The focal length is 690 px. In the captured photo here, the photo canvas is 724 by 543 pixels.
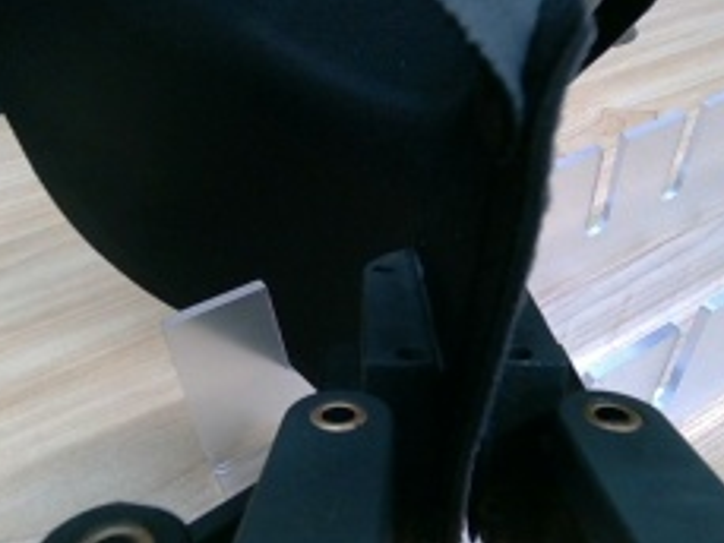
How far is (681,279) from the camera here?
1.099ft

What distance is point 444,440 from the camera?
0.083 meters

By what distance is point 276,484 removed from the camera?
6.3cm

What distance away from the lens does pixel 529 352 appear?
0.082m

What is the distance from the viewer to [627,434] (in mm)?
71

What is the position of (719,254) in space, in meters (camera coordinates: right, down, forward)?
(0.183, -0.009, 0.348)

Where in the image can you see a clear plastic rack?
[722,209]

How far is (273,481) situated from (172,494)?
0.735ft

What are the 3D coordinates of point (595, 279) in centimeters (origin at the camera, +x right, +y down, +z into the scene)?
(11.4, 0.4, 33.2)

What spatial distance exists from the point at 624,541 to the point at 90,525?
0.151 feet

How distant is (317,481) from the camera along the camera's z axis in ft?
0.210

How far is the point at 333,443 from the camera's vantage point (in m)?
0.070

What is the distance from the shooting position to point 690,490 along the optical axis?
0.062m
